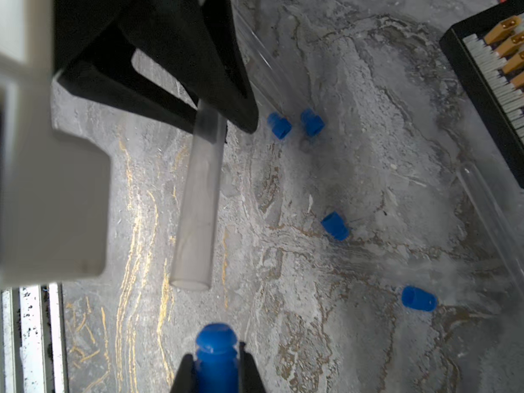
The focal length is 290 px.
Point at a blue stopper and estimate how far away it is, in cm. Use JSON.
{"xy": [217, 377], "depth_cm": 8.4}
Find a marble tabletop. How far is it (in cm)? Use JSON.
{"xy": [360, 358], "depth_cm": 23.4}
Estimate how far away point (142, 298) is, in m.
0.26
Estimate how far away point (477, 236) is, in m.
0.24
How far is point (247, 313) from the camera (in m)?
0.25
